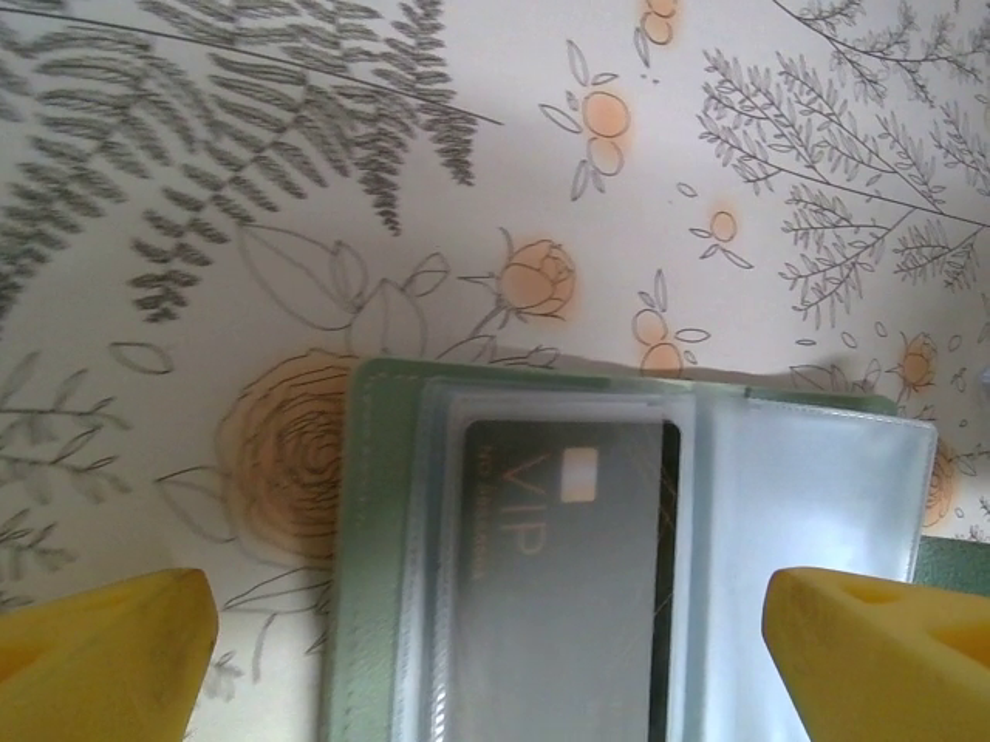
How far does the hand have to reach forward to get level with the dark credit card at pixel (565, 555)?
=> About 0.9 inches
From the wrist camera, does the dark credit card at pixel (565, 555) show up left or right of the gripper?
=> Right
